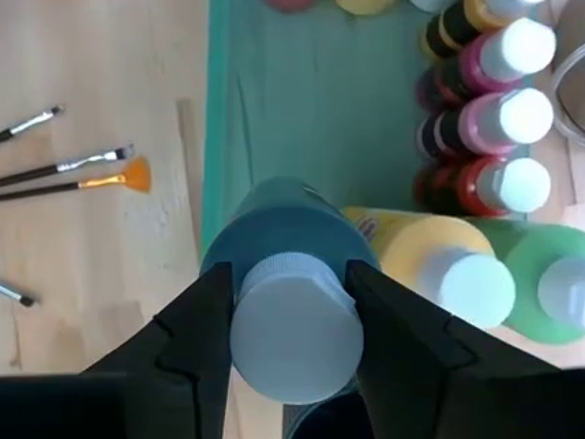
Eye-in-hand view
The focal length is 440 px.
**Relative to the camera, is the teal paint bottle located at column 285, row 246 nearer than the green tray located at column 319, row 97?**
yes

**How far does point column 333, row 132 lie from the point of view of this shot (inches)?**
12.3 inches

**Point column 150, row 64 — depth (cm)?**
29.4 centimetres

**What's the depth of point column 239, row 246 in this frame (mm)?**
113 millimetres

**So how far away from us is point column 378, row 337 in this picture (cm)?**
8.4 centimetres

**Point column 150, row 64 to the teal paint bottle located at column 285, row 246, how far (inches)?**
9.3 inches

